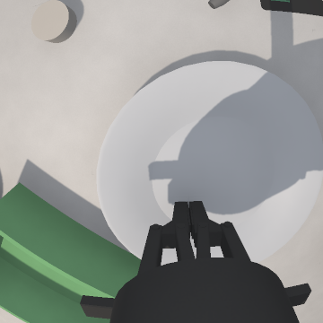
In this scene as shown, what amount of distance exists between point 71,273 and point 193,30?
0.586 ft

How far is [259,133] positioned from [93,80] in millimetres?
119

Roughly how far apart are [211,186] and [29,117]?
0.144 m

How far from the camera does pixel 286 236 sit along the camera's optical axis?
169 millimetres

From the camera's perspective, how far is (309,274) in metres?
0.216

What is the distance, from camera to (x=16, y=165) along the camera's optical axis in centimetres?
16.8

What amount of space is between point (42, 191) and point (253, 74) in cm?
17.6

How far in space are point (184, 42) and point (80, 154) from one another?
0.344ft

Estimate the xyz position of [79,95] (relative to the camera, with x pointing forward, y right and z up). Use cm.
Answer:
(15.1, -5.6, 4.5)

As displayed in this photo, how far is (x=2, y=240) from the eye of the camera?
0.621 ft

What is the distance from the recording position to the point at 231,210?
6.97 inches

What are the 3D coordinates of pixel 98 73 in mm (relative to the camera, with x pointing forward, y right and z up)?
(147, -42, 58)

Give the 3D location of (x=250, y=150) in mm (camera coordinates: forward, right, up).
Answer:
(161, 63, 8)

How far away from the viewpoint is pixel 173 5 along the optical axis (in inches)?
5.17

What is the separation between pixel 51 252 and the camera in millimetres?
142

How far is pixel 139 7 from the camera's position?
0.132m

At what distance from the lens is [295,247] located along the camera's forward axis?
19.9 centimetres
